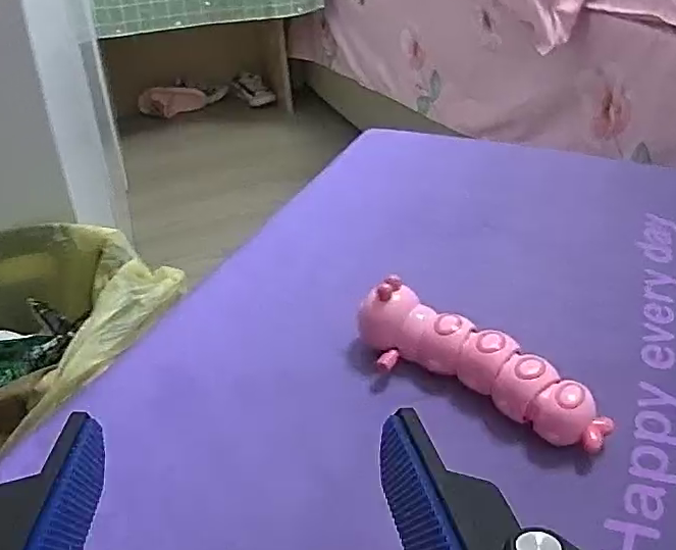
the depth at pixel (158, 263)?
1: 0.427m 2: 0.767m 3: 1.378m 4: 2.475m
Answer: 3
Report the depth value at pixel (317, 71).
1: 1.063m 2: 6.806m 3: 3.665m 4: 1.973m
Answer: 4
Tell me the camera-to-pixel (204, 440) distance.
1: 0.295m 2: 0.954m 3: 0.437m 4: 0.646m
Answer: 1
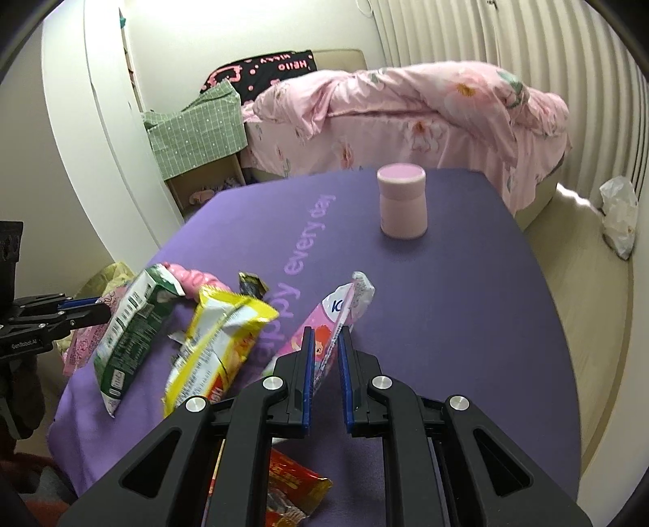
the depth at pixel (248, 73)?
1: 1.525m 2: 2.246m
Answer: 1
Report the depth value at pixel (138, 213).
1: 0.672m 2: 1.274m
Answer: 1
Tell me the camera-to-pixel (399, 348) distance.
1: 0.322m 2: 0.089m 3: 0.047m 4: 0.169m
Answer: 4
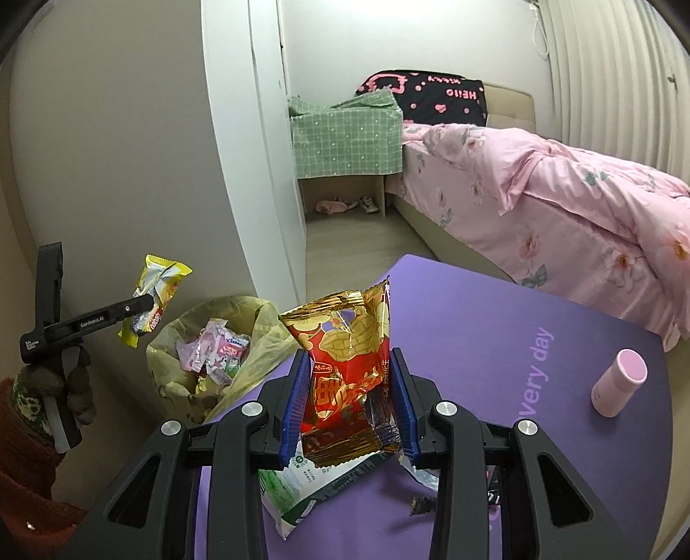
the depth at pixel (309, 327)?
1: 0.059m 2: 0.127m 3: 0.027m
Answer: 2
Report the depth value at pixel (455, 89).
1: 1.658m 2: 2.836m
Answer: 1
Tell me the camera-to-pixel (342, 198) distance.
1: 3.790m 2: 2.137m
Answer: 2
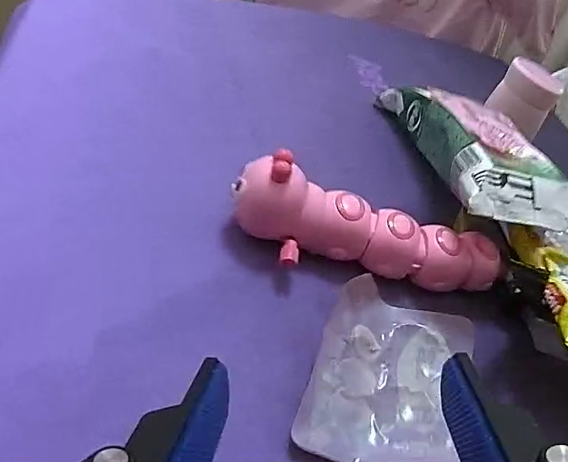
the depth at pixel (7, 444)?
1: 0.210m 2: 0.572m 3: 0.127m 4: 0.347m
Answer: 3
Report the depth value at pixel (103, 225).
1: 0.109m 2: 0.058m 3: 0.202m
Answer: 3
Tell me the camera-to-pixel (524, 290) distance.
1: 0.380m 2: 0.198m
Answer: 2
